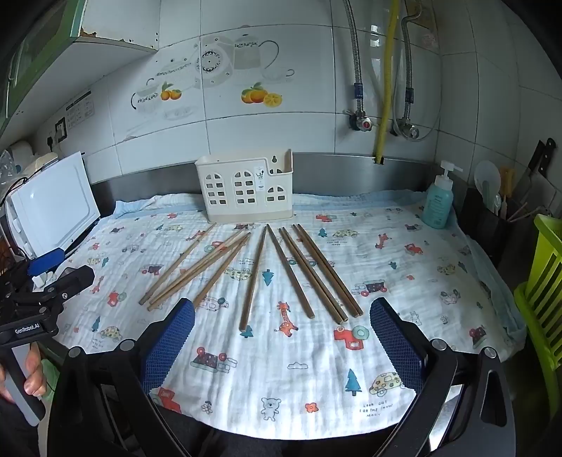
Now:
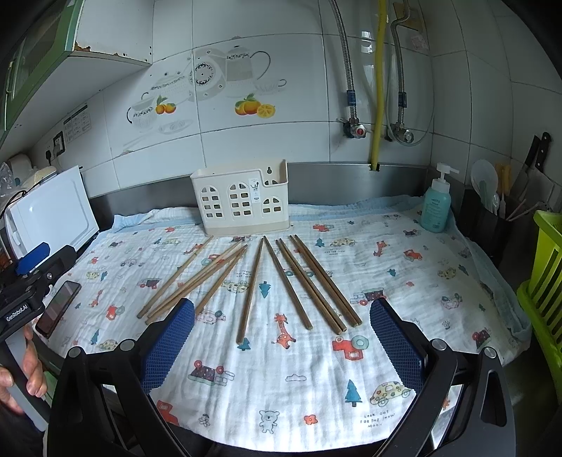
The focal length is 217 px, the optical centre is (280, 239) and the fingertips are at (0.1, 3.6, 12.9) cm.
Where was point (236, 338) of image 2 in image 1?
[239, 325]
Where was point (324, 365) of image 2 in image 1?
[325, 354]
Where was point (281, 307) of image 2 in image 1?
[284, 295]
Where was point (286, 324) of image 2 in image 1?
[288, 312]
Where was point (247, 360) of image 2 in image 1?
[249, 347]
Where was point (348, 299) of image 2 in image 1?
[350, 289]
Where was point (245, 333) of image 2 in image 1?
[248, 321]
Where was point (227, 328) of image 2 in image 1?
[229, 315]
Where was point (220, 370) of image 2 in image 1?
[223, 357]
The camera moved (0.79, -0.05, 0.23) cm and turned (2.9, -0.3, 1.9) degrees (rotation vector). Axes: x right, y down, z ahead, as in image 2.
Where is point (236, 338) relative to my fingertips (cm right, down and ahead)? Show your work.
In image 1: (239, 325)
Lens distortion: small
Corrected for the turn = (239, 325) rotated by (-2.9, 0.3, -1.9) degrees = (242, 339)
Parallax in x = 242 - 236 = 6 px, too small to triangulate
Estimated depth ≈ 25.1 cm
Right of the camera ≈ -5.6 cm
Down from the camera ≈ 12.6 cm
From the fingertips = (right, down, depth) - fingertips = (-5.6, 12.6, 25.1) - (0.1, 3.6, 12.9) = (-5.7, 9.0, 12.2) cm
Would the fingertips close on that exact spot? no
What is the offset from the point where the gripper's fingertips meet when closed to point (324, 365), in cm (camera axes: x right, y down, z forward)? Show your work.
In image 1: (325, 354)
Lens distortion: too large to triangulate
Estimated depth ≈ 21.0 cm
Right of the camera ≈ 5.0 cm
Down from the camera ≈ 14.2 cm
From the fingertips = (right, down, depth) - fingertips = (5.0, 14.2, 21.0) - (0.1, 3.6, 12.9) = (4.9, 10.6, 8.1) cm
Would the fingertips close on that exact spot? no
